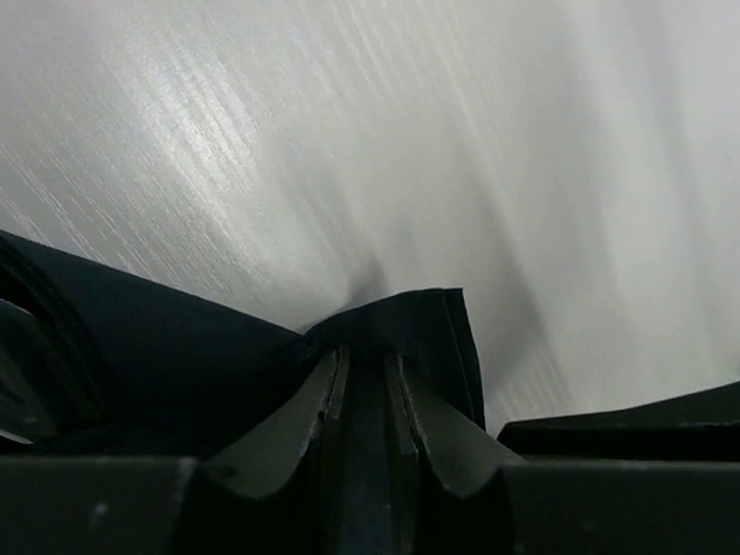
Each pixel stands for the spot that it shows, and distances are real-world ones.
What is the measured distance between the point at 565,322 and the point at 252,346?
129 mm

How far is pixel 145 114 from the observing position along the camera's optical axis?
118 mm

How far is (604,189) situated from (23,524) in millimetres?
215

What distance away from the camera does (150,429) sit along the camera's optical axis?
118 mm

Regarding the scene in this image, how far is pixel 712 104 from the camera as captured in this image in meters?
0.246

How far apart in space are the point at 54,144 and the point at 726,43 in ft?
0.877

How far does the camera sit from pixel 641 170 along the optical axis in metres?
0.223

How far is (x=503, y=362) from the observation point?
194mm

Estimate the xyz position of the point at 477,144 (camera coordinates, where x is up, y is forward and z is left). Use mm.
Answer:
(41, 172, -33)

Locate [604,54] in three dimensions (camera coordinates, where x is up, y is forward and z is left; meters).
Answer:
(0.079, 0.199, -0.083)

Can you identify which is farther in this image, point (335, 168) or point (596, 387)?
point (596, 387)

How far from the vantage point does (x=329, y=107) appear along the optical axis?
0.142 meters

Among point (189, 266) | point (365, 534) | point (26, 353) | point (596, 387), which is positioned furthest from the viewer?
point (596, 387)

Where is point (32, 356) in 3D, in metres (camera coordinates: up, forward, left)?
(-0.015, 0.104, 0.063)

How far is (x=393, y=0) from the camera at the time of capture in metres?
0.148

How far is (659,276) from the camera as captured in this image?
0.799 feet

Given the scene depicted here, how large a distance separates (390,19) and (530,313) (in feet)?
0.354

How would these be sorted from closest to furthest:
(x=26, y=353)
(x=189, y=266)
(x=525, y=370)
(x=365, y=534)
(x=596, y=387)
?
1. (x=26, y=353)
2. (x=189, y=266)
3. (x=365, y=534)
4. (x=525, y=370)
5. (x=596, y=387)

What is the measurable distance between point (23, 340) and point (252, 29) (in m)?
0.082

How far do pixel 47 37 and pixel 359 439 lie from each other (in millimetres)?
115

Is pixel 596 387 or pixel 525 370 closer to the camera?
pixel 525 370

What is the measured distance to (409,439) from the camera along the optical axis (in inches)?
3.55

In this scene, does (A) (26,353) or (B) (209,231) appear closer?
(A) (26,353)
